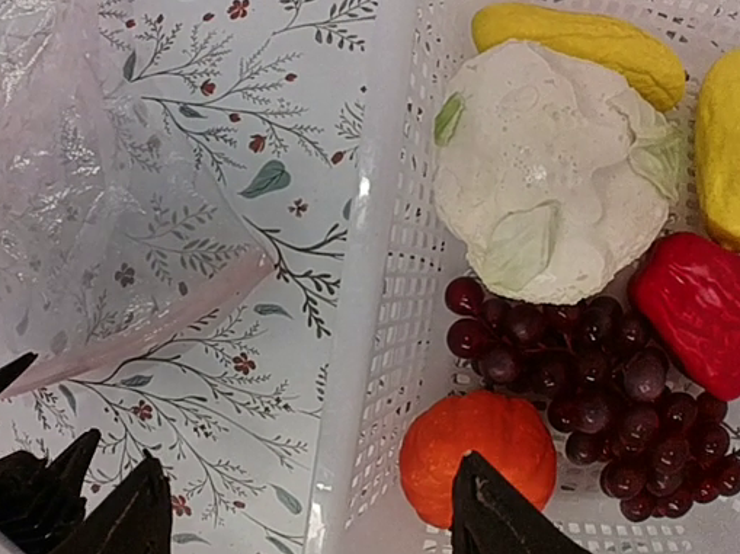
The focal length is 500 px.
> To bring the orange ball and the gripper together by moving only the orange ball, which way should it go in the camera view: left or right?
left
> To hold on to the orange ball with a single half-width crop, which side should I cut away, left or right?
left
